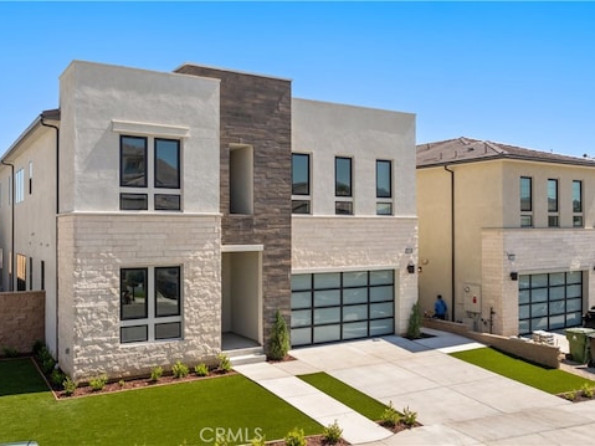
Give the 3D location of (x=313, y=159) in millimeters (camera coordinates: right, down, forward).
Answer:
(494, -1975, 16517)

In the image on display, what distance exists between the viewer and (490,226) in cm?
1944

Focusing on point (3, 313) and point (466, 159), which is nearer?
point (3, 313)

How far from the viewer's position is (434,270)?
21430 millimetres

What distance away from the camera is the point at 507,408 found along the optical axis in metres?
12.1

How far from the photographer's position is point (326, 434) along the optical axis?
387 inches

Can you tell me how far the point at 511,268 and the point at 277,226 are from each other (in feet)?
29.8

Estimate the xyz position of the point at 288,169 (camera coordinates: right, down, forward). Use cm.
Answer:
(-27, -158, 1567)

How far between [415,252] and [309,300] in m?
4.38

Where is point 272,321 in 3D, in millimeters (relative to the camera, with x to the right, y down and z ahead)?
(-721, 2824, 15172)

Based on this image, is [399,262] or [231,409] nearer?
[231,409]

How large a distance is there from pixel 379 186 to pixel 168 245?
7.85 metres

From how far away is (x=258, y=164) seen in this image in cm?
1509

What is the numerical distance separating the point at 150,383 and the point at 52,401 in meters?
2.28

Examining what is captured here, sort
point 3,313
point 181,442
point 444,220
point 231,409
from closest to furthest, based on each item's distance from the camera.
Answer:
1. point 181,442
2. point 231,409
3. point 3,313
4. point 444,220

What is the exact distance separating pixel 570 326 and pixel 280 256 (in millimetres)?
13372

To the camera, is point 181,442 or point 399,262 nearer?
point 181,442

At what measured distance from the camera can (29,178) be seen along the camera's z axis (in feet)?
59.8

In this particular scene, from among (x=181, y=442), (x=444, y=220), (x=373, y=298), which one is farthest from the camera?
(x=444, y=220)

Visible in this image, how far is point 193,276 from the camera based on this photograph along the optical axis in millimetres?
13529

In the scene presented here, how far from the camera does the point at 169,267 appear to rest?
525 inches

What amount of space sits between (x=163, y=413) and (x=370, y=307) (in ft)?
29.2

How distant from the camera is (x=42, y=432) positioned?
30.9 feet
